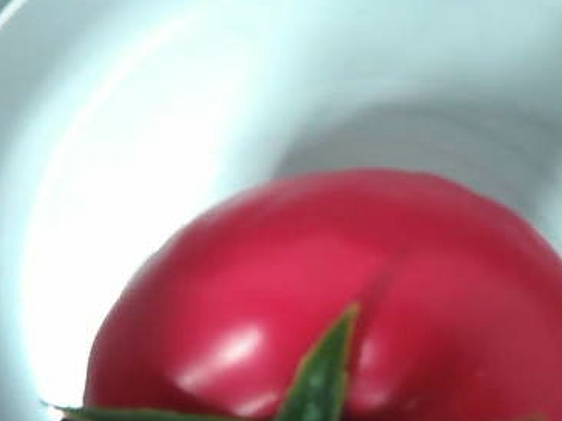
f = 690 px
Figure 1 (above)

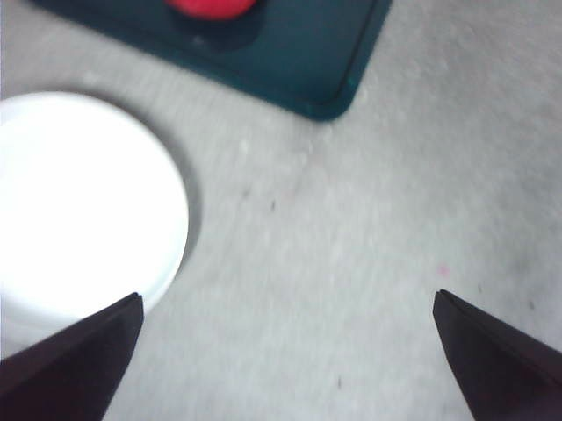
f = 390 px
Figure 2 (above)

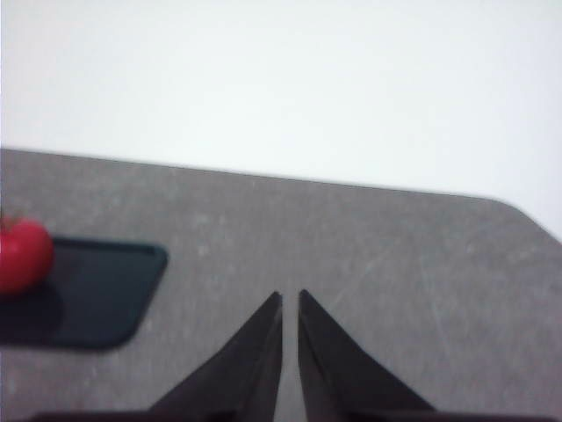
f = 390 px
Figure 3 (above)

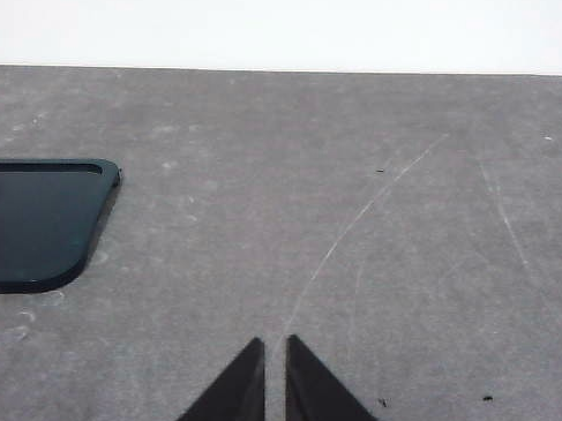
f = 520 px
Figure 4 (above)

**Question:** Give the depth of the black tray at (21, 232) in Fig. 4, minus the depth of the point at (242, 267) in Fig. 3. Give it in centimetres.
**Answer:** -11.6

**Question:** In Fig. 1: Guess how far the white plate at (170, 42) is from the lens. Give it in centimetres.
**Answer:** 13.4

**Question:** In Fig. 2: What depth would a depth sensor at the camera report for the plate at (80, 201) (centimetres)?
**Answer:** 30.6

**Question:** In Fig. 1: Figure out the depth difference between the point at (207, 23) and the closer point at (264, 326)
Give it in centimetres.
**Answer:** 5.5

